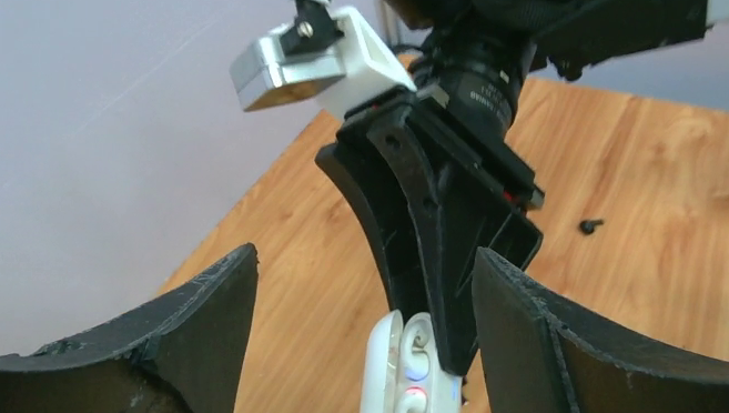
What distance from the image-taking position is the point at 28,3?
16.55 inches

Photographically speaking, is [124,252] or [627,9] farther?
[124,252]

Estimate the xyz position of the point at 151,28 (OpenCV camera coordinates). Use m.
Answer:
(-0.233, -0.195, 0.522)

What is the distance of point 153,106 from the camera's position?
1.811 ft

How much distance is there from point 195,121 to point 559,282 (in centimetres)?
47.8

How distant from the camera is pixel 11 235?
468 millimetres

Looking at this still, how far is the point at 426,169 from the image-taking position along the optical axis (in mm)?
205

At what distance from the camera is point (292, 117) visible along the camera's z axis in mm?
761

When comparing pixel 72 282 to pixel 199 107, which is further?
pixel 199 107

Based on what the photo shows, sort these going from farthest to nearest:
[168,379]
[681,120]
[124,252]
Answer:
[681,120], [124,252], [168,379]

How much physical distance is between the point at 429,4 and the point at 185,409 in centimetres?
22.3

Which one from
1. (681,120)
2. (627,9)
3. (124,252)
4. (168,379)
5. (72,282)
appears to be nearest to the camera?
(168,379)

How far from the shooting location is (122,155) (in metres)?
0.54

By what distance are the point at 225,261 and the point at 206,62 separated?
1.734ft

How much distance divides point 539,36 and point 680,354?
189mm

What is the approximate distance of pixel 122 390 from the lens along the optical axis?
6.7 cm

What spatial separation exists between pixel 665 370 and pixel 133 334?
8.3 centimetres

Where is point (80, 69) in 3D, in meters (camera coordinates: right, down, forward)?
(-0.282, -0.136, 0.474)

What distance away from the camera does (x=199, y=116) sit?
0.61 m

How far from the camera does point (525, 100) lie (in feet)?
2.42

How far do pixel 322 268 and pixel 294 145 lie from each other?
0.24 meters

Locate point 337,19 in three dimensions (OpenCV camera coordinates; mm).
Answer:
(-12, -83, 211)

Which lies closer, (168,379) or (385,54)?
(168,379)
